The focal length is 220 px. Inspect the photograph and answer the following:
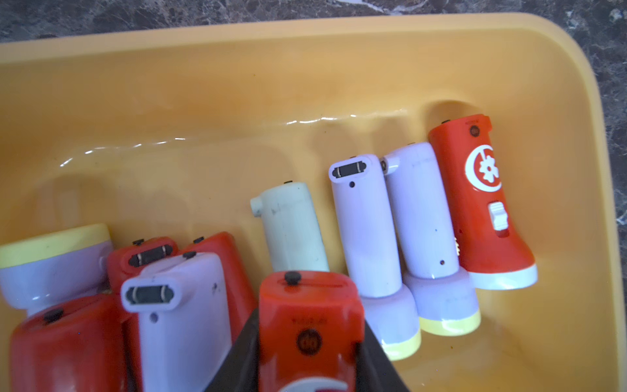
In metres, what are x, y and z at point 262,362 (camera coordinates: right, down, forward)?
(-0.014, 0.051, 0.071)

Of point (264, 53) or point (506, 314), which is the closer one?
point (264, 53)

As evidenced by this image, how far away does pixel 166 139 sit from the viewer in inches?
6.03

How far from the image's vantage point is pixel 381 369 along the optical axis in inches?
2.47

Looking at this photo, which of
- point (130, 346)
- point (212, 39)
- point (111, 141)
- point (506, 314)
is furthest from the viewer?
point (506, 314)

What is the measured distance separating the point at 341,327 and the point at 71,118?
6.79 inches

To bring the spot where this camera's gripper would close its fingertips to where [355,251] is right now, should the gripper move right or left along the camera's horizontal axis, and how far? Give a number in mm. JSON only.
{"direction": "right", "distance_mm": 31}

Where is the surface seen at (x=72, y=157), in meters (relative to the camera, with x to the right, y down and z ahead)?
(-0.156, -0.023, 0.146)

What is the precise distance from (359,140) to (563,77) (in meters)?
0.12

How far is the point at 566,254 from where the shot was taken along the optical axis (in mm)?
140

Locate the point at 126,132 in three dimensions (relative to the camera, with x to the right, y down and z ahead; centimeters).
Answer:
(-11.9, -3.8, 14.5)

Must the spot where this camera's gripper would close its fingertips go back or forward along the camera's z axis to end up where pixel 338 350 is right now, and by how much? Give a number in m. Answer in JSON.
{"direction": "back", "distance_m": 0.026}

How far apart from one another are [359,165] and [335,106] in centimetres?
5.0

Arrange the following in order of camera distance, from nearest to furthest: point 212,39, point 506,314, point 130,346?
point 212,39 < point 130,346 < point 506,314

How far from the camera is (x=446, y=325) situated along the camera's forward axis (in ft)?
0.46

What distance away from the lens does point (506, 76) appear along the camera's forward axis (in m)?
0.14

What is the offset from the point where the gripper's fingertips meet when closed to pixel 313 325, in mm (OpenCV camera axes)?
(2, -12, -27)

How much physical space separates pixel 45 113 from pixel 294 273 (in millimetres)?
153

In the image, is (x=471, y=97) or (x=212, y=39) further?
(x=471, y=97)

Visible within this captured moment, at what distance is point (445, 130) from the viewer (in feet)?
0.53

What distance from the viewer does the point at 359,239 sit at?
0.14 meters

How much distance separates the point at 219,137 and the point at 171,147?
0.03 m

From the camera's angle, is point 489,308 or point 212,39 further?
point 489,308

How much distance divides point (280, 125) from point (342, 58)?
0.209ft

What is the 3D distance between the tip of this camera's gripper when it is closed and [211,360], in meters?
0.05

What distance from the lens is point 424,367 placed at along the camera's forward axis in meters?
0.18

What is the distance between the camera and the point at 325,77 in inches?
5.05
